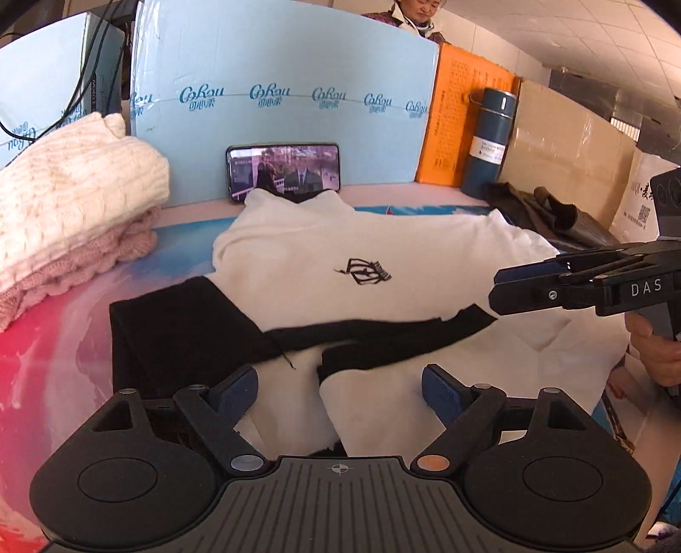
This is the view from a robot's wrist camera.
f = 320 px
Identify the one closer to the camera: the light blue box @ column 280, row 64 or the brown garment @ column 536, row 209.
the light blue box
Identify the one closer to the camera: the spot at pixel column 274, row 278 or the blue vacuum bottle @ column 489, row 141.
the spot at pixel column 274, row 278
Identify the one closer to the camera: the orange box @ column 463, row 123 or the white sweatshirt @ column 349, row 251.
the white sweatshirt
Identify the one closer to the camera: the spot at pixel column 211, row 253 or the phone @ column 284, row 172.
the spot at pixel column 211, row 253
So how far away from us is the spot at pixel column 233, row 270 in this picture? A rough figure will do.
approximately 21 cm
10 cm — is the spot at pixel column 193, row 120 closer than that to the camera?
no
